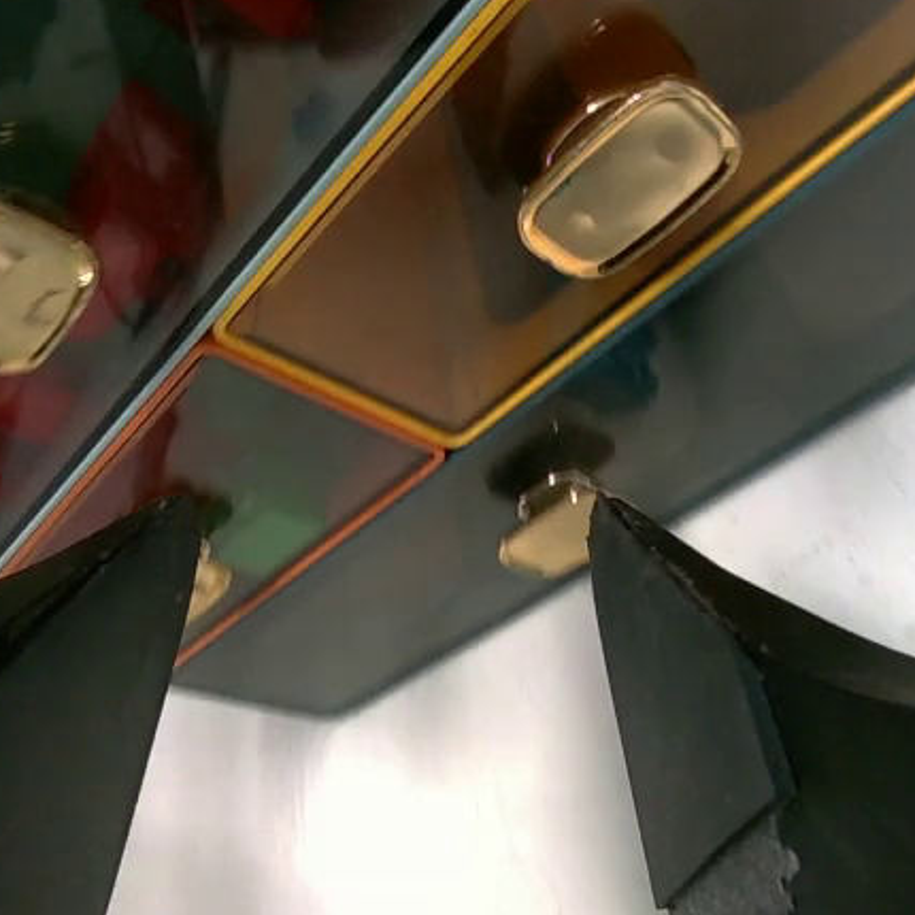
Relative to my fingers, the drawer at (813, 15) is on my right.
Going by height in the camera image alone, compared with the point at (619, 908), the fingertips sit higher.
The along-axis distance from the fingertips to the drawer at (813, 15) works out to 5.8cm.
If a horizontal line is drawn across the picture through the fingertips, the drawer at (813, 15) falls above it.
